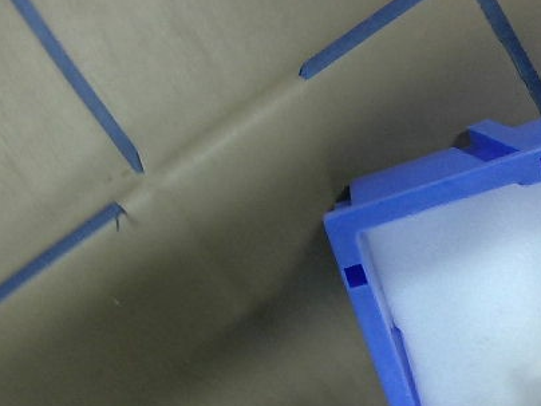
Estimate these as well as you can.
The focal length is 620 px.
Question: Who's farther from the camera here, the surface at (81, 83) or the surface at (470, 173)? Use a full sentence.
Answer: Between the surface at (470, 173) and the surface at (81, 83), the one that lies farther from the camera is the surface at (81, 83).

Question: Who's farther from the camera here, the surface at (366, 228) or the surface at (441, 314)? Use a full sentence.
Answer: Between the surface at (441, 314) and the surface at (366, 228), the one that lies farther from the camera is the surface at (441, 314).

Question: The surface at (397, 308) — depth? Use a full sentence.
Answer: In this image, the depth of the surface at (397, 308) is roughly 411 millimetres.

Question: Give me the depth of the surface at (446, 374). Use a full sentence.
Answer: The surface at (446, 374) sits 416 millimetres from the camera.

Question: What is the distance between the surface at (190, 192) and the surface at (441, 314), measured point to point? Use a full sentence.
Answer: As the crow flies, the surface at (190, 192) to the surface at (441, 314) is 187 millimetres.

